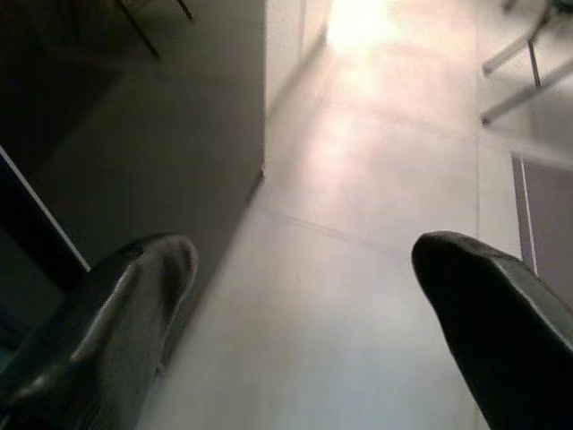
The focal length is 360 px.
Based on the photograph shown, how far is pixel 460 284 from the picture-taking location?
83 millimetres

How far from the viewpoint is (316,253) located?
87.3cm

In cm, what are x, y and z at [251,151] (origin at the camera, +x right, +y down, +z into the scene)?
(-7.7, -14.0, 83.3)

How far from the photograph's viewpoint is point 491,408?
0.241ft

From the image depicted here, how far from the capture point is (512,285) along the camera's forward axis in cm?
6.8

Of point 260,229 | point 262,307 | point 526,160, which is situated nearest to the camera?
point 262,307

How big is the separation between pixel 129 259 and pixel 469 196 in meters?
1.066

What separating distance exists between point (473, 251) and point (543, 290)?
0.016 metres

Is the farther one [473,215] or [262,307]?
[473,215]

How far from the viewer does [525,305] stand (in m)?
0.064

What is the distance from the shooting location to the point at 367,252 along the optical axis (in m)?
0.881

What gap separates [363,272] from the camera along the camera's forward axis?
84.9cm

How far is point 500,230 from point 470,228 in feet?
0.236

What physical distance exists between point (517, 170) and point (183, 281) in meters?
1.207

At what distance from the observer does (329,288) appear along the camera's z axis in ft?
2.699

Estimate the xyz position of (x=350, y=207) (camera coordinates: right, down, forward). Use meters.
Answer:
(0.176, -0.014, 0.958)

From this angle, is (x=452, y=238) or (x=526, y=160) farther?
(x=526, y=160)

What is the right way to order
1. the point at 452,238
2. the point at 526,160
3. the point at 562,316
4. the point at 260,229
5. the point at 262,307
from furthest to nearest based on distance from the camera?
the point at 526,160
the point at 260,229
the point at 262,307
the point at 452,238
the point at 562,316

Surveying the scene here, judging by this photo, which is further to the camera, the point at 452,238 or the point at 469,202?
the point at 469,202

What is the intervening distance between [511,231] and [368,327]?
18.41 inches

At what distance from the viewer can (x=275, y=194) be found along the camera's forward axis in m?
0.972

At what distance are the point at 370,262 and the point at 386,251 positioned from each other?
54 millimetres

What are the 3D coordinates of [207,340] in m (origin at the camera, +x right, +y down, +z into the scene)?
(-0.159, 0.265, 0.746)
